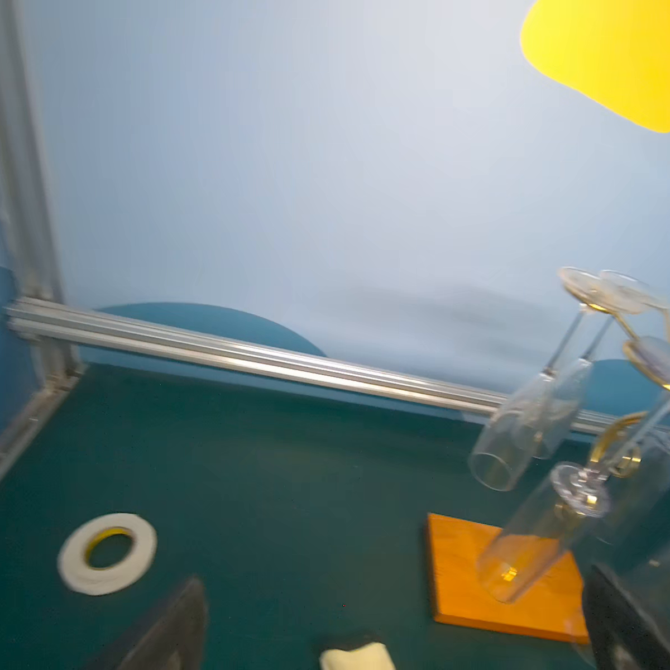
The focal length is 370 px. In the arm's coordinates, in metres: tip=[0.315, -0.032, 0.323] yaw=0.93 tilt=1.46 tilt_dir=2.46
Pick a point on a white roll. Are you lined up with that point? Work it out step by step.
White roll: at (107, 554)
Where the gripper would land, going straight down: below the picture
Gap right in the picture ≈ -0.170 m
Gap up in the picture ≈ 0.150 m
Picture right, in the arm's axes = (cos(yaw), sin(yaw)) = (cos(0.93), sin(0.93)) = (0.598, 0.802)
Picture up, in the arm's axes = (-sin(yaw), cos(yaw)) = (-0.802, 0.598)
Move = gap right × picture right + gap up × picture up = -0.170 × (0.598, 0.802) + 0.150 × (-0.802, 0.598) = (-0.222, -0.047) m
Target = tip + move = (0.315, -0.032) + (-0.222, -0.047) = (0.093, -0.079) m
Length of the move = √((-0.222)² + (-0.047)²) = 0.227 m
Lined up (within 0.02 m)? 0.227 ≥ 0.02, so no
